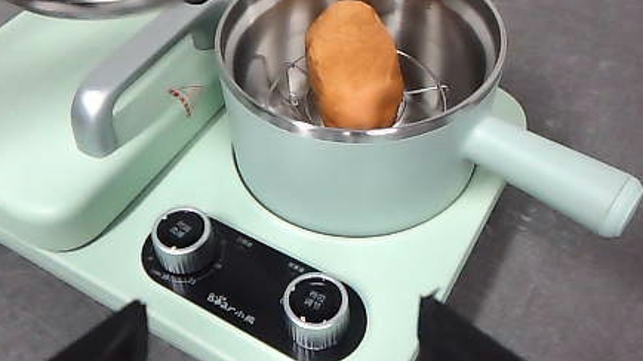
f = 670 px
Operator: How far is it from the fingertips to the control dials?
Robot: 211 mm
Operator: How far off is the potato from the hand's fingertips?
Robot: 248 mm
